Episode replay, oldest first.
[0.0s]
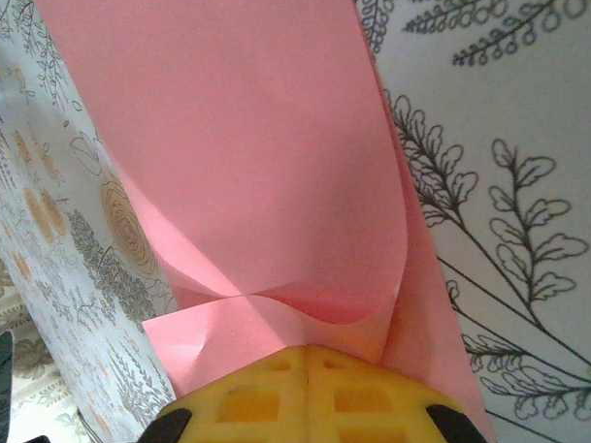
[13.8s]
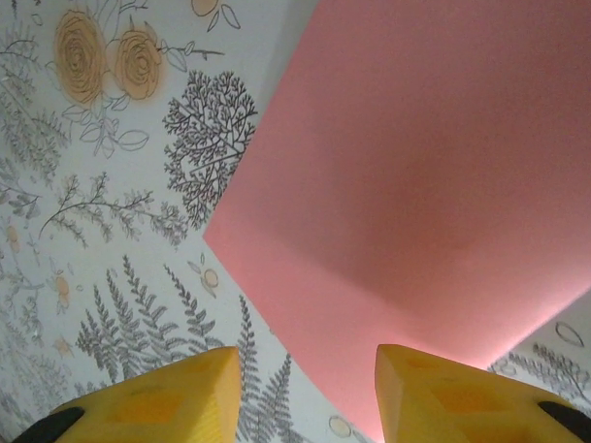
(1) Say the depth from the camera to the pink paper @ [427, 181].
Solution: 9.8 cm
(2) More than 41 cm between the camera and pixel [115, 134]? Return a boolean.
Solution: false
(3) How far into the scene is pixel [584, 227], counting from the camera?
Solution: 8.3 cm
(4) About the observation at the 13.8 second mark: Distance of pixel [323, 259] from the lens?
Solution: 12.1 cm
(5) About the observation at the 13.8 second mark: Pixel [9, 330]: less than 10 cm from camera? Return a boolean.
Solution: false
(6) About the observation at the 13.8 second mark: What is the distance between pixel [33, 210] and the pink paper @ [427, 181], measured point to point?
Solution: 22.8 cm
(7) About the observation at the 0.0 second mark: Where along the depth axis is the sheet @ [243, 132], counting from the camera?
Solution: 8.1 cm
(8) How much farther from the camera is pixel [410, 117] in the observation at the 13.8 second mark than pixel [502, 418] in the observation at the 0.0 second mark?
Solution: 3.6 cm
